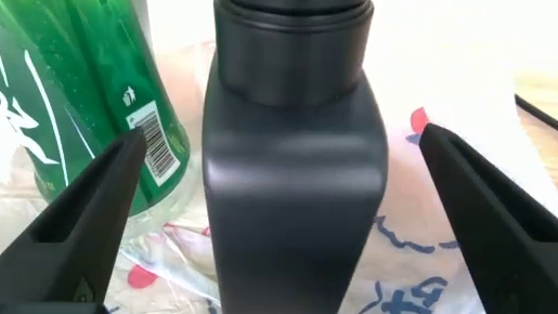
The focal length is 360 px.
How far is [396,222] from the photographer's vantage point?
171 millimetres

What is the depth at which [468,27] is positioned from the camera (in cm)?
35.4

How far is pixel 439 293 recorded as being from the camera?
0.497ft

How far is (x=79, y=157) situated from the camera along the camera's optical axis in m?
0.129

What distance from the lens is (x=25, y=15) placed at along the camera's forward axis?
3.69 inches

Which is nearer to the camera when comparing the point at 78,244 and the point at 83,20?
the point at 78,244

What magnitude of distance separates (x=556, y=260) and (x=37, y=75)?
143 millimetres

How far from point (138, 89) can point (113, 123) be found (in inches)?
0.64

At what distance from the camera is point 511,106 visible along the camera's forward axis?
0.262m

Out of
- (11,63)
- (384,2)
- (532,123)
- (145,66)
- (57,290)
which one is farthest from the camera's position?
(384,2)

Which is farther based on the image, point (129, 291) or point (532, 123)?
point (532, 123)

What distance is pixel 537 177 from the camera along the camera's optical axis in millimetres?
215

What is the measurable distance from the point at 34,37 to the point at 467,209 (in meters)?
0.133

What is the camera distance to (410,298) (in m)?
0.150

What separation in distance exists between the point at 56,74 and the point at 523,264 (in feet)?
0.442

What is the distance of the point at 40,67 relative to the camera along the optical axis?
10.4cm

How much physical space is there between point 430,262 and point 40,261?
148mm

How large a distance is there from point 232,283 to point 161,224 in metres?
0.083

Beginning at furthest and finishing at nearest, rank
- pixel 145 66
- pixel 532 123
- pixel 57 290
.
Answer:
pixel 532 123
pixel 145 66
pixel 57 290

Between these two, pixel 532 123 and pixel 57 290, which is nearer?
pixel 57 290

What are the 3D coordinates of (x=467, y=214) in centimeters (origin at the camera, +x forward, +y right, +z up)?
(10.2, 5.2, -1.6)

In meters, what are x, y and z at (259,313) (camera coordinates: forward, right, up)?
(0.116, -0.007, -0.051)

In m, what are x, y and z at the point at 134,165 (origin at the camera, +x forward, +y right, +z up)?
(0.111, -0.046, -0.003)
